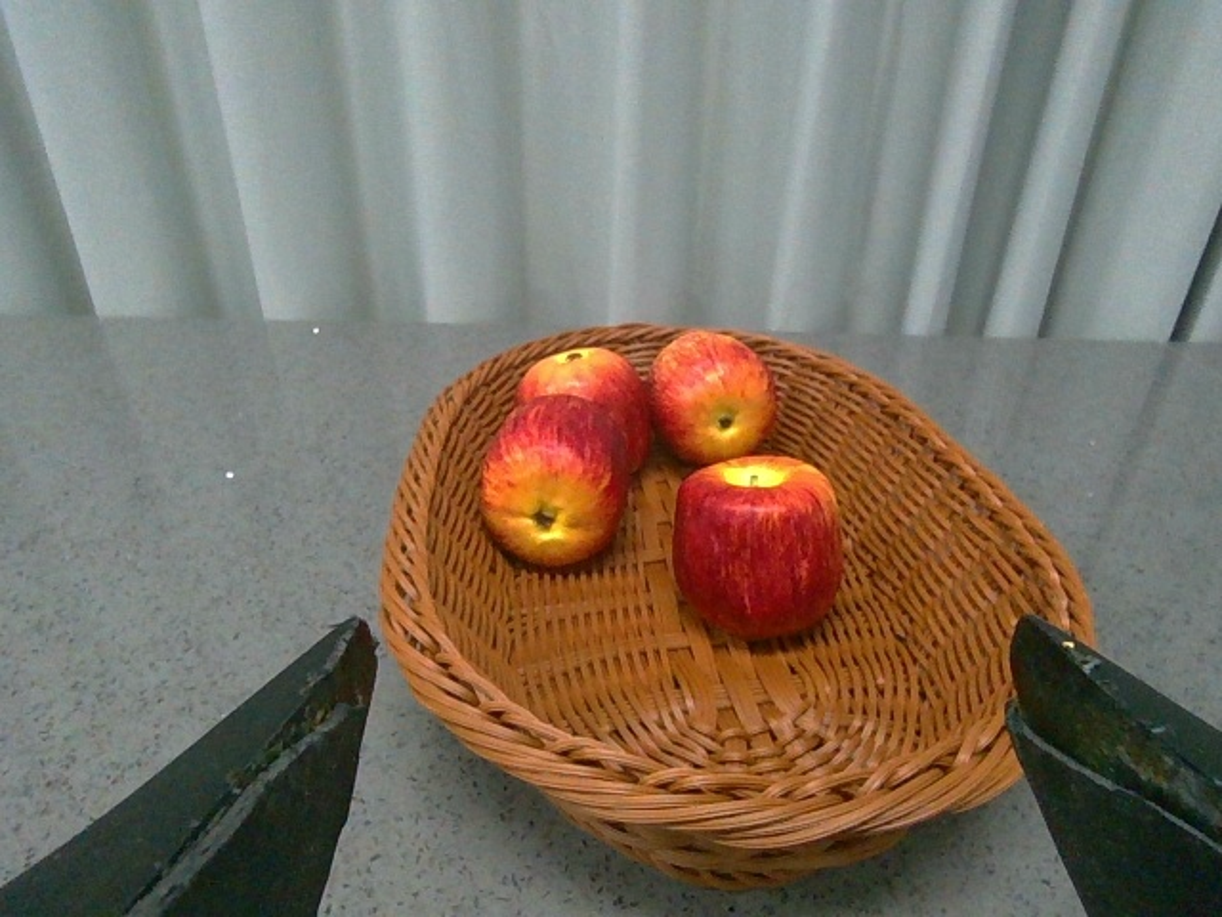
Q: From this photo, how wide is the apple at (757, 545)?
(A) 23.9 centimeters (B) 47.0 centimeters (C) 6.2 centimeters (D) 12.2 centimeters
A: C
